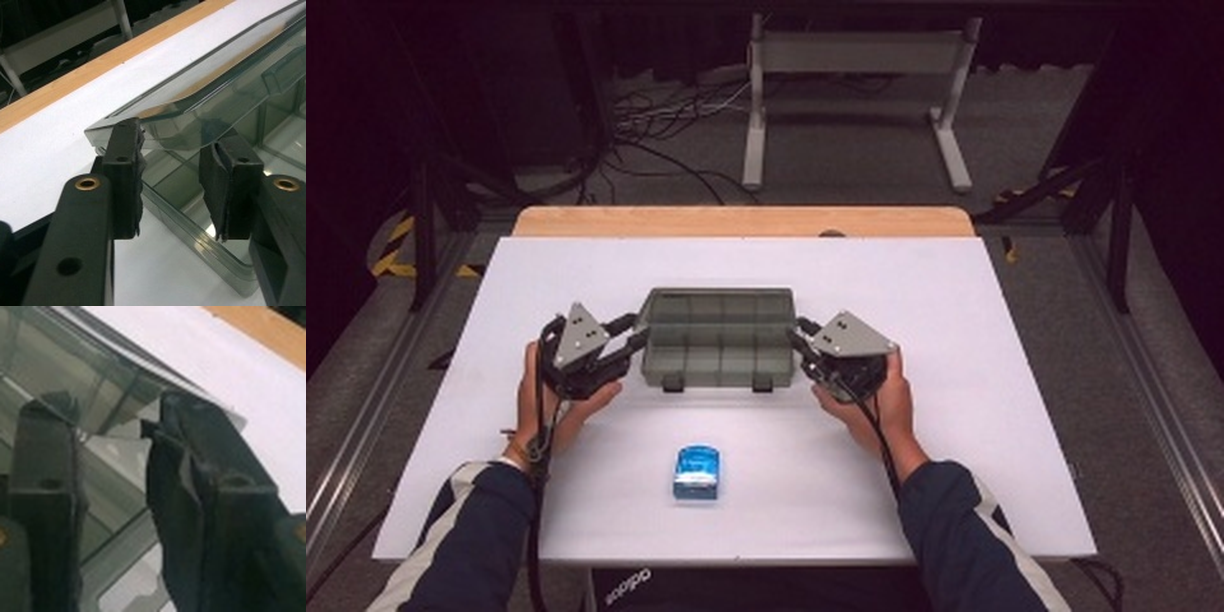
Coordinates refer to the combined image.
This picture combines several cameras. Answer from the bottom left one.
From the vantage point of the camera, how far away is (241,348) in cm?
35.0

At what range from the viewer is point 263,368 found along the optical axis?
344 millimetres

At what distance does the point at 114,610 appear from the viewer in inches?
5.95

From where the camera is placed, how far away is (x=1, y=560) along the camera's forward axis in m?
0.064

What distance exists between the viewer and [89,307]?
326 mm

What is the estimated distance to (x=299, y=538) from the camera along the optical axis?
2.86 inches

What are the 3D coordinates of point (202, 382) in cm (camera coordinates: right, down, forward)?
(2.4, -4.0, 31.3)

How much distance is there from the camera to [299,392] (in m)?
0.337

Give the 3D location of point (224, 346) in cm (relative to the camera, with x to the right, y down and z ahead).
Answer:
(4.0, -6.5, 34.7)

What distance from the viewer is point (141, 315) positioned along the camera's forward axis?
1.113 ft

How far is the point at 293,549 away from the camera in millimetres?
70
